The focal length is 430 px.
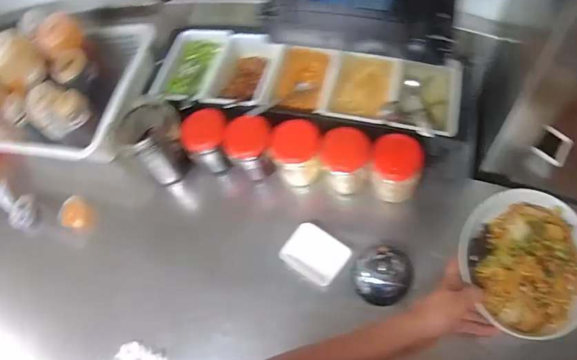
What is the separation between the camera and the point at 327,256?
554mm

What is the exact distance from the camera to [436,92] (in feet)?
2.03

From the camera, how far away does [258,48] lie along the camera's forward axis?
0.67m

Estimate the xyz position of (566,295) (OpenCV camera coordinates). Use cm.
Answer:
(36.2, 14.2, 45.5)

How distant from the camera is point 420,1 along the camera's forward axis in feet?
1.15

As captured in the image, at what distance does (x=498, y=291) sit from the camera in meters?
0.49

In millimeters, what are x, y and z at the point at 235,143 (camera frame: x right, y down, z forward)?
(-75, -51, 597)

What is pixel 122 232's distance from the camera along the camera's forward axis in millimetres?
680

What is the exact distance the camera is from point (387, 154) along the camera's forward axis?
540 mm

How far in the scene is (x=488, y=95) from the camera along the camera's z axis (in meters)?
0.61

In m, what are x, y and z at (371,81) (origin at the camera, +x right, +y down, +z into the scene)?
(0.118, -0.148, 0.610)

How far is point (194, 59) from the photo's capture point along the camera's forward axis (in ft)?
2.26
